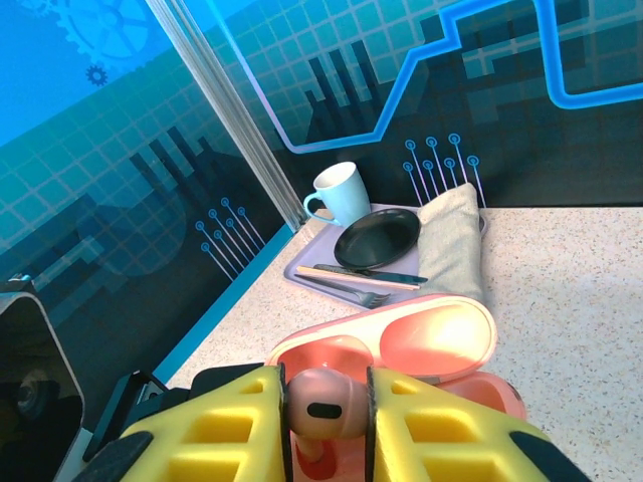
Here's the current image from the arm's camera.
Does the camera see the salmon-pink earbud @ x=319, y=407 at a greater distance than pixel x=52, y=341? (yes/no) no
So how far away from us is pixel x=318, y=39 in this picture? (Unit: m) That's 0.590 m.
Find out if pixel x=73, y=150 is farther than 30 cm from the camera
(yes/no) yes
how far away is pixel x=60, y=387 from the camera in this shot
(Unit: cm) Looks like 11.1 cm.
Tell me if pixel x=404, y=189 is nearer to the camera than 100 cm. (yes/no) yes
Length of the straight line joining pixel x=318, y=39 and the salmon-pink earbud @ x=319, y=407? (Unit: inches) Close to 24.2 in.
